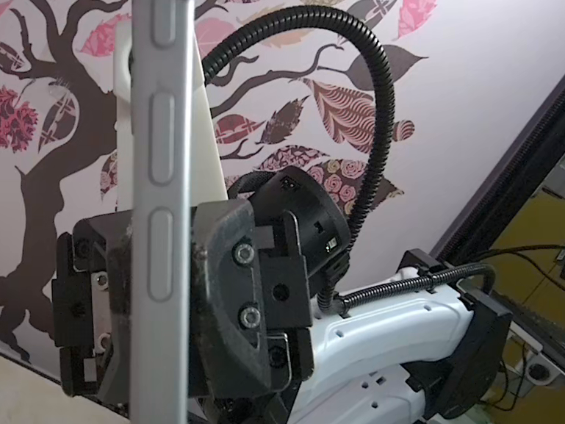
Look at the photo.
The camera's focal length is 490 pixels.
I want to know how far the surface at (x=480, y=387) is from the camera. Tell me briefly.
Approximately 0.468 meters.
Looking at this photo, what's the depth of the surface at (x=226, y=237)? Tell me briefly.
Looks like 0.171 meters.
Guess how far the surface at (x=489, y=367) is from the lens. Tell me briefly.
Looks like 0.459 meters.
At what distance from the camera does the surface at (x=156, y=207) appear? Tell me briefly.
0.064 meters.
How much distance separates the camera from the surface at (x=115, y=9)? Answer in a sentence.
Its depth is about 0.617 meters.
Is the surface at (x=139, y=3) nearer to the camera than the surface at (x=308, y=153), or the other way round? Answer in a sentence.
The surface at (x=139, y=3) is the nearer one.
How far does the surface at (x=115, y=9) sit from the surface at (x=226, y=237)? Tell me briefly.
Roughly 0.547 meters.
